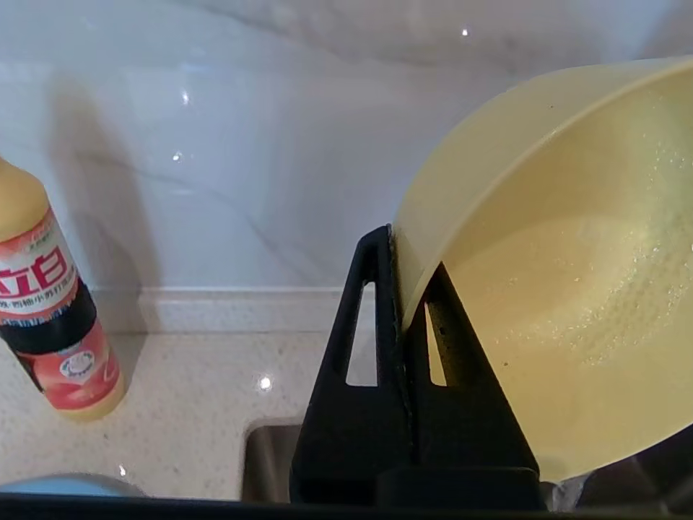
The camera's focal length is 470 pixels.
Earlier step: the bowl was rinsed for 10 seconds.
Please verify whether the lens is less than 290 millimetres from the yellow bowl located at (x=605, y=274). True or false?
Answer:
True.
Tell me if the dish soap bottle located at (x=24, y=274) is nearer to the camera than 600 millimetres. True or false?
Answer:
True.
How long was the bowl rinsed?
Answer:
10 seconds
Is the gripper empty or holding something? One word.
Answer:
Holding
From the camera's point of view, is point (x=285, y=235) more than 200 millimetres away? True or false?
Answer:
True.
Estimate the distance from the camera to point (x=577, y=389).
Answer:
Roughly 169 millimetres.
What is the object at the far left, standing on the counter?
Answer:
A dish soap bottle
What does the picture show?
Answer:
A black gripper holds a tilted, wet, pale yellow bowl over a sink, with a bottle on the counter to the left and a pale marbled wall behind.
